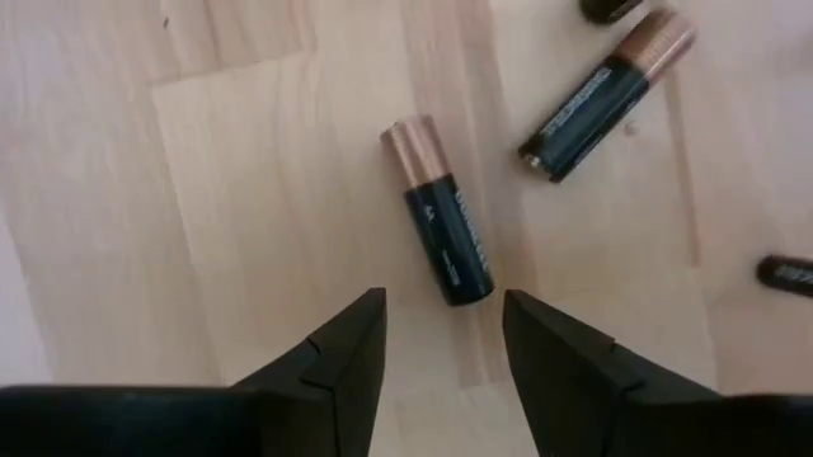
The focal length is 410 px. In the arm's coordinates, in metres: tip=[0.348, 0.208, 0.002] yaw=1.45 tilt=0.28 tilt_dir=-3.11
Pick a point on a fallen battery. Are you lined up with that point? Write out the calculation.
Fallen battery: at (438, 248)
Spot straight below the gripper: (450, 300)
Gap right in the picture ≈ -0.003 m
Gap up in the picture ≈ 0.015 m
Picture right, in the arm's axes = (cos(yaw), sin(yaw)) = (cos(1.45), sin(1.45)) = (0.121, 0.993)
Picture up, in the arm's axes = (-sin(yaw), cos(yaw)) = (-0.993, 0.121)
Move = gap right · picture right + gap up · picture up = -0.003 · (0.121, 0.993) + 0.015 · (-0.993, 0.121) = (-0.015, -0.001) m
Target = tip + move = (0.348, 0.208) + (-0.015, -0.001) = (0.333, 0.207) m
Distance to move = √((-0.015)² + (-0.001)²) = 0.015 m
Lined up (within 0.02 m)? 0.015 < 0.02, so yes
